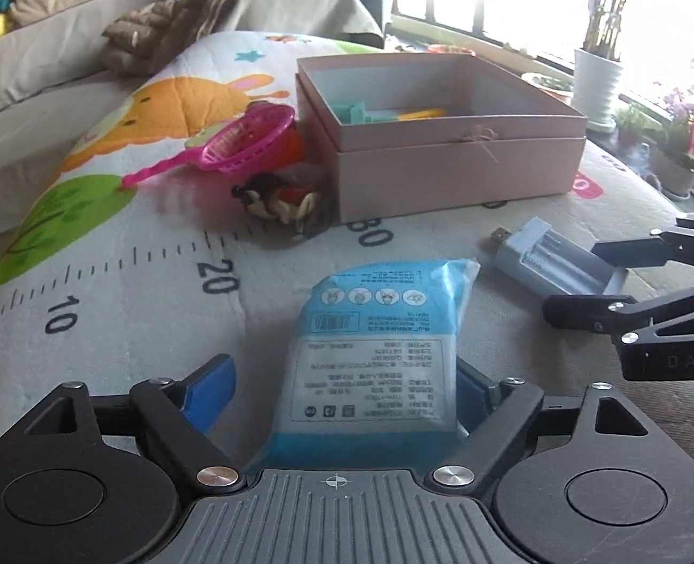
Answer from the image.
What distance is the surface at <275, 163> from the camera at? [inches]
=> 11 in
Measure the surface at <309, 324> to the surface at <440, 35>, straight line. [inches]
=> 135 in
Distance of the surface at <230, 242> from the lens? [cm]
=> 25 cm
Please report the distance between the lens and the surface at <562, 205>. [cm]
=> 28 cm
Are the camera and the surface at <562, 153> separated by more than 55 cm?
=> no
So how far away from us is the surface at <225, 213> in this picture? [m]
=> 0.27 m
